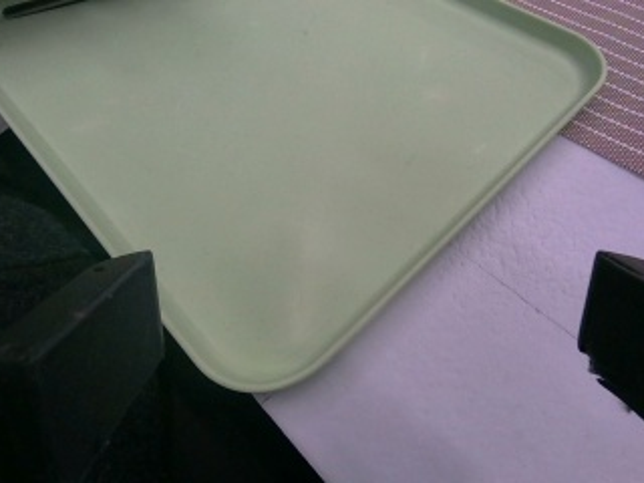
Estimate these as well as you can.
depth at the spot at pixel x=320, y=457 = 16.2 centimetres.
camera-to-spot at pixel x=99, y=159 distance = 24.7 centimetres.
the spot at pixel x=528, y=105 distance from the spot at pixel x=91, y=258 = 24.6 centimetres.
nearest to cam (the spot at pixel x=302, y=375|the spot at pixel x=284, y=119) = The spot at pixel x=302, y=375.
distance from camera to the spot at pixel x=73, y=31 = 31.3 centimetres.
